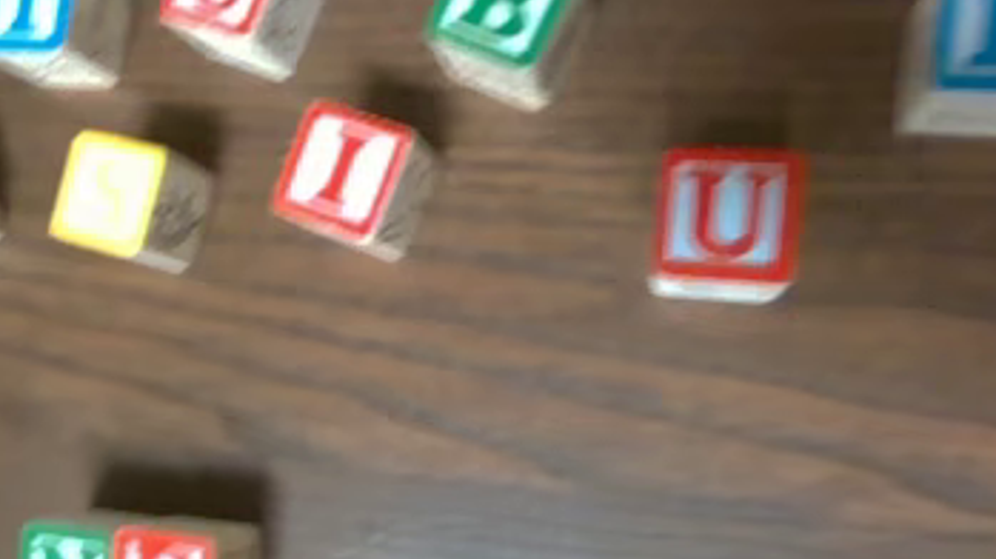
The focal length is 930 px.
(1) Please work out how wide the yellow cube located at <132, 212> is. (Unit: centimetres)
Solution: 4.1 centimetres
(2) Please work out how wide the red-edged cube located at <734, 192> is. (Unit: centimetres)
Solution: 3.0 centimetres
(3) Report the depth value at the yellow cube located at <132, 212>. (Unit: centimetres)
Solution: 25.4 centimetres
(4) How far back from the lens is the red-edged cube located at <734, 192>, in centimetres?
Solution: 20.7 centimetres
